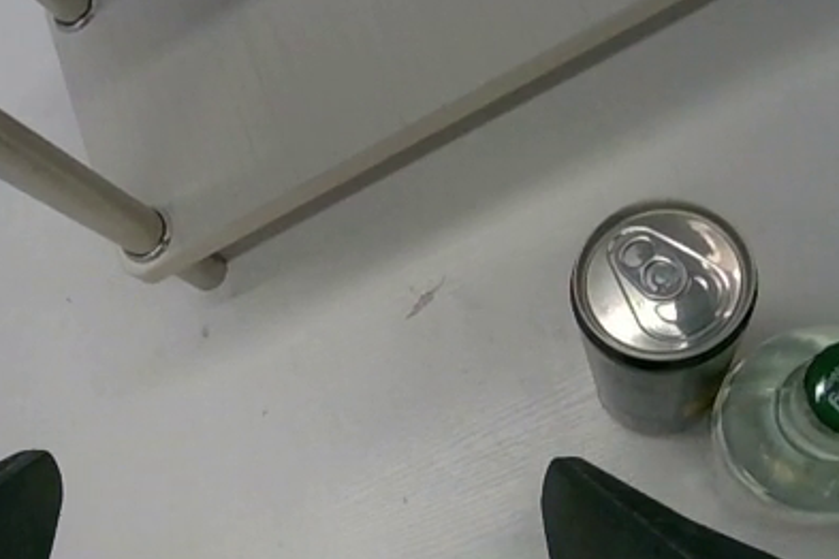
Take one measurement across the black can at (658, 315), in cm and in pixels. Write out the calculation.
True size ≈ 5.3 cm
Edge pixels: (574, 280), (735, 347)
Size in the image = √((735 - 574)² + (347 - 280)²) = 174 px
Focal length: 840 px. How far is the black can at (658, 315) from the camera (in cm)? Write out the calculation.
Depth = focal length × true size / size in the image = 840 × 5.3 / 174 = 25.6 cm
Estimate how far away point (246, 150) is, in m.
0.422
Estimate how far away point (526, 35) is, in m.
0.383
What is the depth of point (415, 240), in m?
0.451
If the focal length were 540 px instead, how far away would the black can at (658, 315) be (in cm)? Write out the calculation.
Depth = focal length × true size / size in the image = 540 × 5.3 / 174 = 16.4 cm
